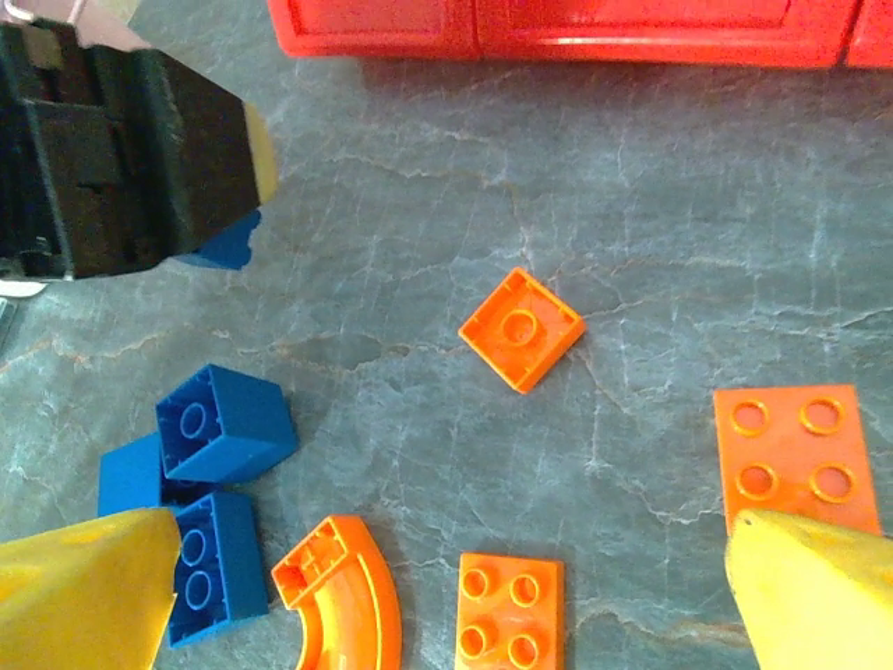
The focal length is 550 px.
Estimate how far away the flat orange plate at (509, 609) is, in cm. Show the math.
Real size ≈ 3.3 cm
Edges: (456, 611), (565, 611)
Apparent size = 565 - 456 = 109 px
Distance = focal length × real size / apparent size = 550 × 3.3 / 109 = 16.7 cm
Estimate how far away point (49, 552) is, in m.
0.074
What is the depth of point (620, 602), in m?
0.159
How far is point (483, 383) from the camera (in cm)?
20.0
